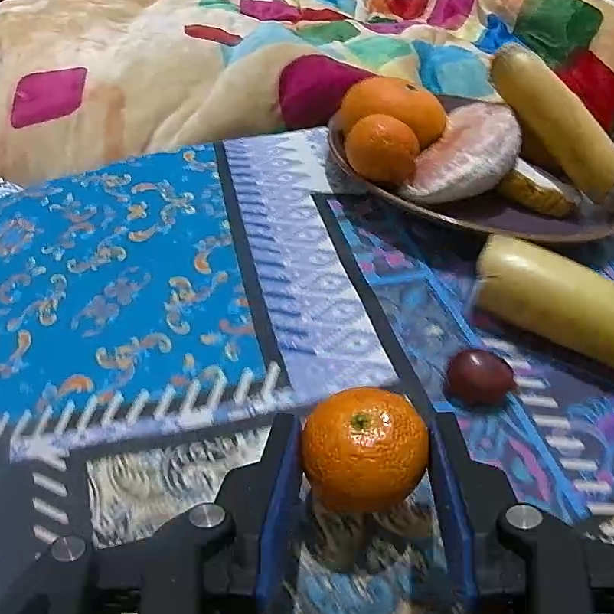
Would a 1.1 centimetres gap between the fingers be too small for the dark red fruit at (x=478, y=376)? (Y/N) -> Y.
The dark red fruit at (x=478, y=376) is the goal: which vertical direction on screen gets the peeled pomelo wedge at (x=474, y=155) there? -> Down.
left or right: which way must the peeled pomelo wedge shift to be centred horizontally in the frame? -> Left.
Is it left or right that the dark red fruit at (x=478, y=376) needs to move in order to be horizontally centred in the image? -> Left.
